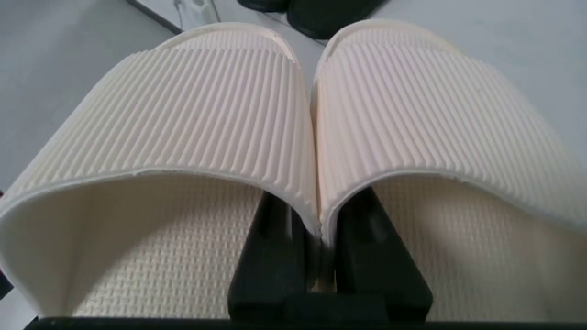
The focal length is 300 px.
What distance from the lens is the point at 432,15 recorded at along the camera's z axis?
33.2 cm

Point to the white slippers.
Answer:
(211, 119)

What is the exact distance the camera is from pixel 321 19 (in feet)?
1.119
